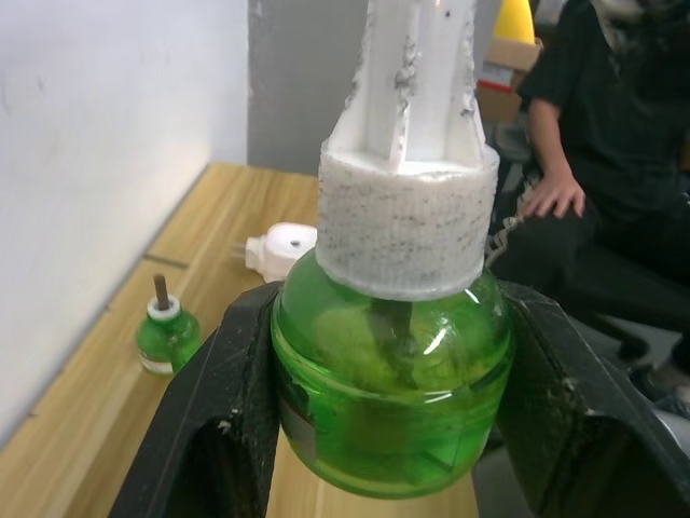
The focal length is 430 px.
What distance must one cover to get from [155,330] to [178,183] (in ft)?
0.795

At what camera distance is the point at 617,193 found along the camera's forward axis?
0.899m

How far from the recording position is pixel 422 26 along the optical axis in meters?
0.054

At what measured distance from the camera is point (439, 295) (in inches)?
2.47

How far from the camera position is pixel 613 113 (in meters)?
0.863

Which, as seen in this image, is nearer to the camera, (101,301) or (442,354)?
(442,354)

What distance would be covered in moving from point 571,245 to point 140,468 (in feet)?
3.107

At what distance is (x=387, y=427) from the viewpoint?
0.066 metres

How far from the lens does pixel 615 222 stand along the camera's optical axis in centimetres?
92.1

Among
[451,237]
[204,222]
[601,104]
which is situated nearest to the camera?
[451,237]

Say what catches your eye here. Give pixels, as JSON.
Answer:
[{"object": "white mosquito repellent heater", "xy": [284, 246]}]

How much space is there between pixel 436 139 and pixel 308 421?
4.8 centimetres

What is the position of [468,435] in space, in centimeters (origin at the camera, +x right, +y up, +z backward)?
(2.1, -3.0, -7.1)

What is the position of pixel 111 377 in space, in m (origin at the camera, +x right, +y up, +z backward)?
(-0.165, -0.085, -0.302)

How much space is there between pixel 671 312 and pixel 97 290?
3.303 ft

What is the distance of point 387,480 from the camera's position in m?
0.071

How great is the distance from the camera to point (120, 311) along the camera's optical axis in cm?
34.9

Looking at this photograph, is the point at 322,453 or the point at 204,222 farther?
the point at 204,222
